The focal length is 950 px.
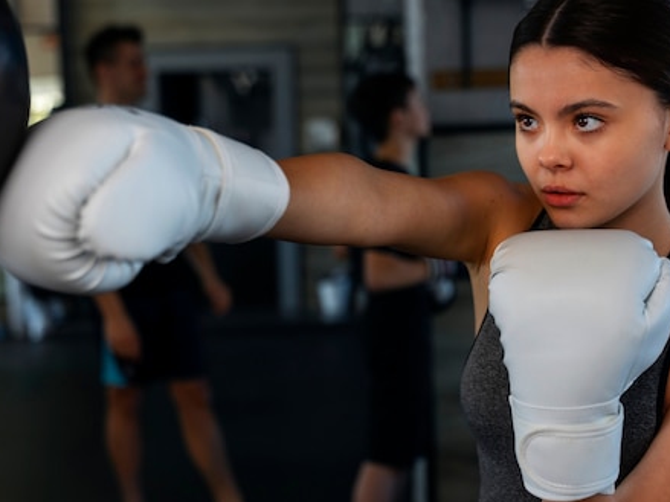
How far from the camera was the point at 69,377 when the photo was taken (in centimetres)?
540

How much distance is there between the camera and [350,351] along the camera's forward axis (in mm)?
6029

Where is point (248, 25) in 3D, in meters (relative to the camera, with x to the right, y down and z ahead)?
(-0.65, -1.70, 7.11)

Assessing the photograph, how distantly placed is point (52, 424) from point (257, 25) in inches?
149

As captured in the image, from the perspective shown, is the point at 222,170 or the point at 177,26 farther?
the point at 177,26

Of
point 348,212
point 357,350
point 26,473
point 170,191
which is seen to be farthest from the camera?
point 357,350

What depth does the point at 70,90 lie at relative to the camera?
700 cm

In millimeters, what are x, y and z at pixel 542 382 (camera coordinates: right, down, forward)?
(196, 124, 904)

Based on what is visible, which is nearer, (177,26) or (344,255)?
(344,255)

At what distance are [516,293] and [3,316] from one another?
6663 millimetres

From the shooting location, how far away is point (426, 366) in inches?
105

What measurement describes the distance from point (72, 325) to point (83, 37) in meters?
2.16

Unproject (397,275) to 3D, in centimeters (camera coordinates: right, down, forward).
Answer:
(17, 7, 262)

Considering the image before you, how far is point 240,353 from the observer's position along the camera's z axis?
19.8 feet

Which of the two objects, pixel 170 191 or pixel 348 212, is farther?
pixel 348 212

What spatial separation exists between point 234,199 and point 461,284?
2.26 meters

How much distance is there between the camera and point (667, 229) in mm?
1103

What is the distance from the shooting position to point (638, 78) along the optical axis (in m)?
0.96

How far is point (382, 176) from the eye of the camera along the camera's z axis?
3.66 feet

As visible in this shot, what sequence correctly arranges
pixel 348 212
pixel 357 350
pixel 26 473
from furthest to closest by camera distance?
pixel 357 350 > pixel 26 473 > pixel 348 212

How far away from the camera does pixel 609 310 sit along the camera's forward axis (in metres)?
0.89

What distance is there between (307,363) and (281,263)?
60.8 inches

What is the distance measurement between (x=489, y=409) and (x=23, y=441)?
3.44m
